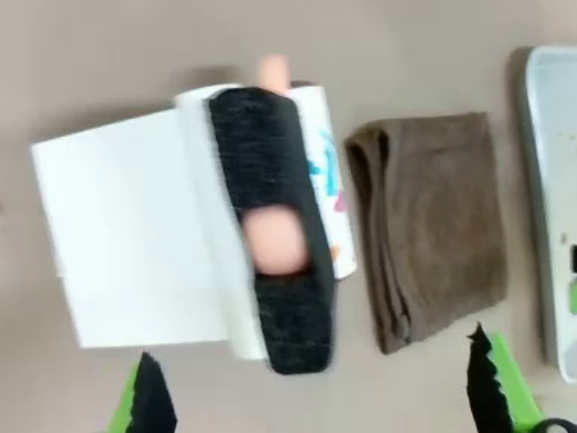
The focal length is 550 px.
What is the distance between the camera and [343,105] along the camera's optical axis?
0.361 metres

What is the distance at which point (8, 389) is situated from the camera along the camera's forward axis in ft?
0.758

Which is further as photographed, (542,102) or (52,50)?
(542,102)

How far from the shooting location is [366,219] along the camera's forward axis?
372 mm

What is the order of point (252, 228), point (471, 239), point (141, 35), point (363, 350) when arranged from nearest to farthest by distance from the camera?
point (252, 228)
point (141, 35)
point (363, 350)
point (471, 239)

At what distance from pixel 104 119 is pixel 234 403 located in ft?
0.577

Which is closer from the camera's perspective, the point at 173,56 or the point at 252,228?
the point at 252,228

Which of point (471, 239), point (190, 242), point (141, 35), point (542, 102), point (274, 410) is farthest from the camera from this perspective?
point (542, 102)

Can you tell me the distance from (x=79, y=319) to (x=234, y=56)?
169 mm

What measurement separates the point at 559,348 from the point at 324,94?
0.383m

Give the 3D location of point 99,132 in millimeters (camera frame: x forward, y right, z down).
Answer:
(230, -83, -37)

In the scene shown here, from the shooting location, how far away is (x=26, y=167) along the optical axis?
9.43 inches

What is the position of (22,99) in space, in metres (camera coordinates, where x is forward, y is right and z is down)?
(0.237, -0.127, -0.056)

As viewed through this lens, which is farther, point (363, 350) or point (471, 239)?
point (471, 239)

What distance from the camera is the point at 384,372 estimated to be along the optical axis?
1.267 feet

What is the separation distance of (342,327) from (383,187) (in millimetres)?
98

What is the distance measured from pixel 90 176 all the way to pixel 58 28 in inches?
3.19

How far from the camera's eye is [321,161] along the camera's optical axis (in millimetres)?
268

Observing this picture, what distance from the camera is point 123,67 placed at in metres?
0.269

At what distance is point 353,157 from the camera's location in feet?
1.198

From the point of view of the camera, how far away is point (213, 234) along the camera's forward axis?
208 millimetres

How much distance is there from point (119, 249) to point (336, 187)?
0.115 meters

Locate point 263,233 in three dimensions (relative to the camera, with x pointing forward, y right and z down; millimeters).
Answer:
(144, -7, 4)
